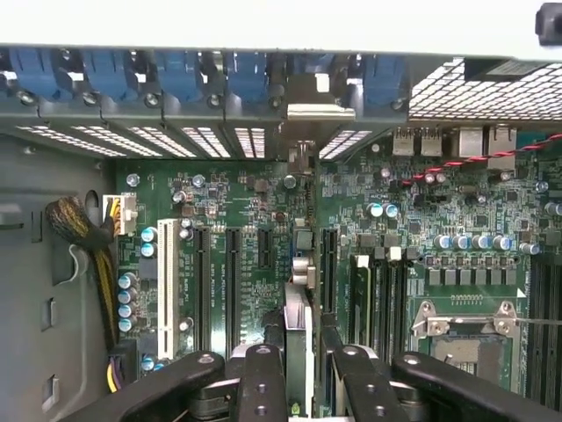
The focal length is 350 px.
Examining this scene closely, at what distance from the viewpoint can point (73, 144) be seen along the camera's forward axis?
0.158 meters

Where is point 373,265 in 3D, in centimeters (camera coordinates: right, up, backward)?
(5.8, -3.1, -21.5)

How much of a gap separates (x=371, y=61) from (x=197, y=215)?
0.153 m

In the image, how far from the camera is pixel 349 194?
22.7 centimetres

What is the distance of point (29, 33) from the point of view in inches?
2.83

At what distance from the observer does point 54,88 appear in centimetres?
10.3

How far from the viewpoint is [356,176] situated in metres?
0.227

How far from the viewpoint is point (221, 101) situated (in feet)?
0.373

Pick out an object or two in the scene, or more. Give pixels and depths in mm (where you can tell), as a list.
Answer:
- gpu (301,264)
- blue slot clips (176,75): 102 mm

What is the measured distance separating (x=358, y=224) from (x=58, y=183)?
6.80 inches

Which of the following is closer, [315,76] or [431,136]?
[315,76]

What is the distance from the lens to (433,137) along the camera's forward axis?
0.211 metres

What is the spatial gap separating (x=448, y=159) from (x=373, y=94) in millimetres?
128

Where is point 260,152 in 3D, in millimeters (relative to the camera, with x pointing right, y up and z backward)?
(-11, 34, -189)

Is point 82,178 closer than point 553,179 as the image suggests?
Yes

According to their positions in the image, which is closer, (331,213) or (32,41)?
(32,41)

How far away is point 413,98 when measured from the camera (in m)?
0.157

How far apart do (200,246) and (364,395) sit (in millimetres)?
155
